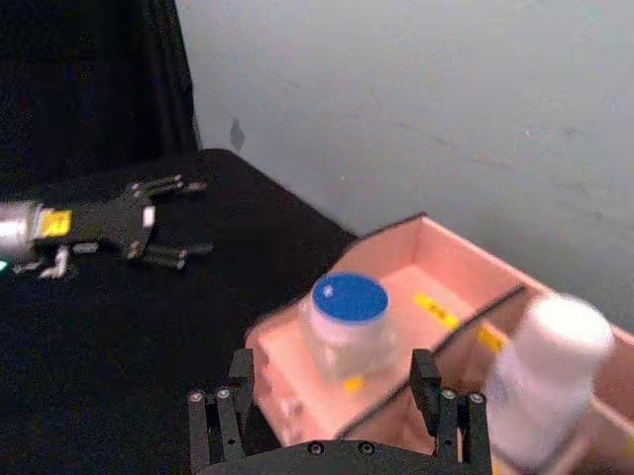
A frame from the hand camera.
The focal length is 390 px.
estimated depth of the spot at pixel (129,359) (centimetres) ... 39.0
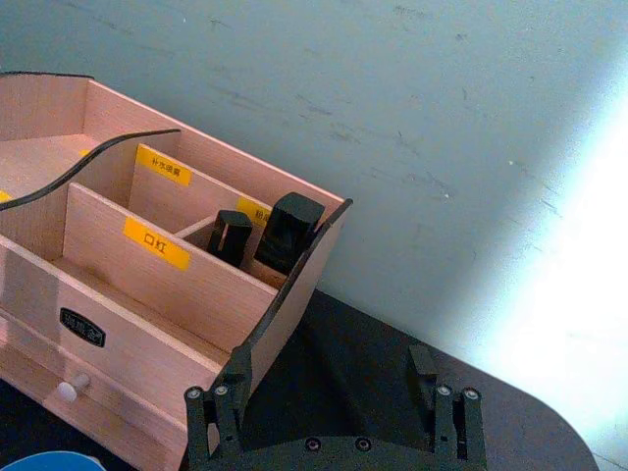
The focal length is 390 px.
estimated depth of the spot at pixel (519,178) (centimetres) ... 35.8
